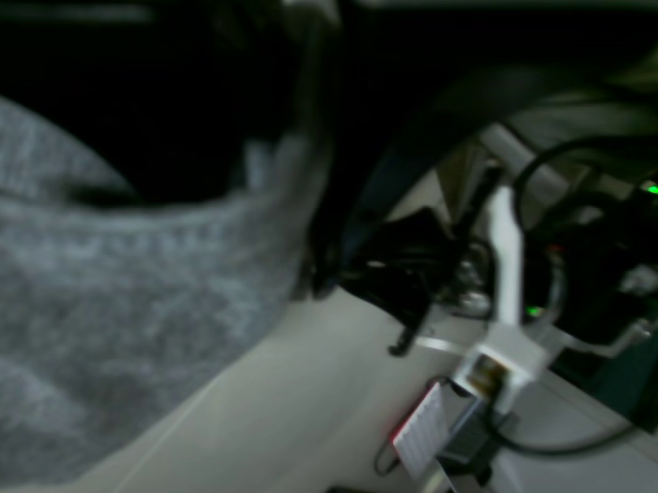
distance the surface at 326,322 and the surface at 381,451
15.7 in
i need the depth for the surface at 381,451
28.6 in
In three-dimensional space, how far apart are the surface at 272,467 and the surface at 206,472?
4.4 in
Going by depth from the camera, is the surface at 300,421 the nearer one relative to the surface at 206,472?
no
